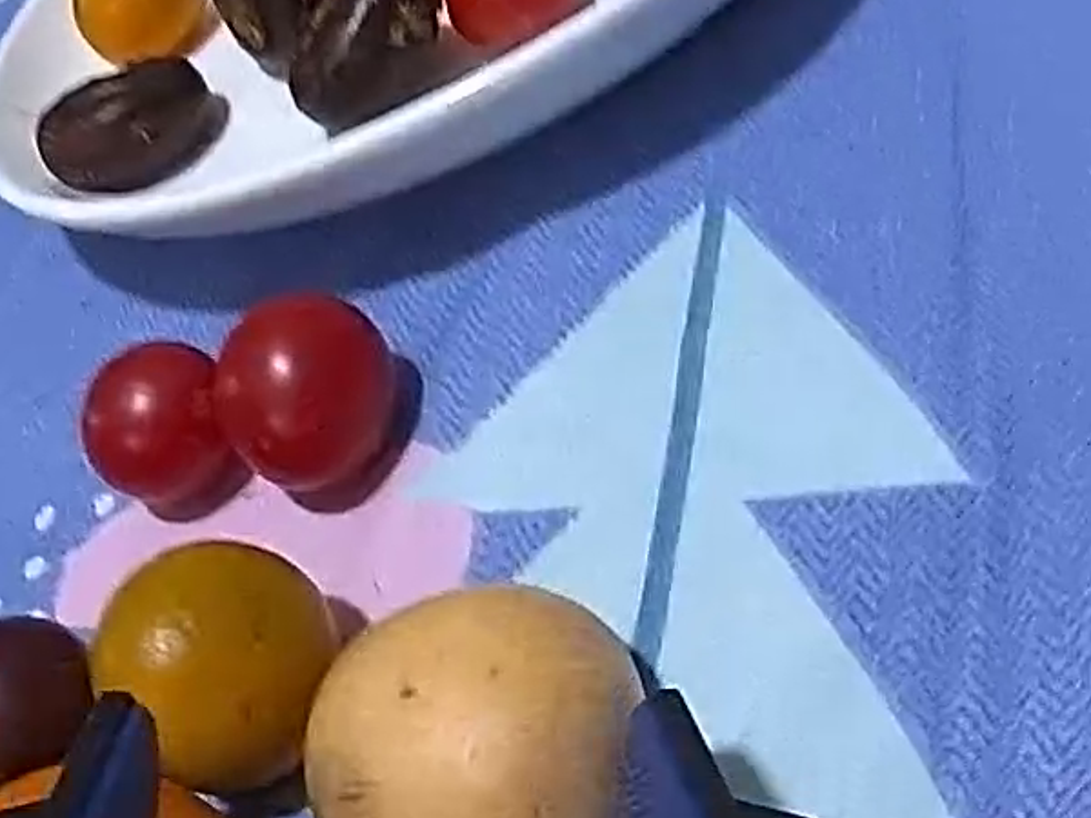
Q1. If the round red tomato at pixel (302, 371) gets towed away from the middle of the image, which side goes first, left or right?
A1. left

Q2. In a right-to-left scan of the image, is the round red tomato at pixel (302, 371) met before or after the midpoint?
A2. after

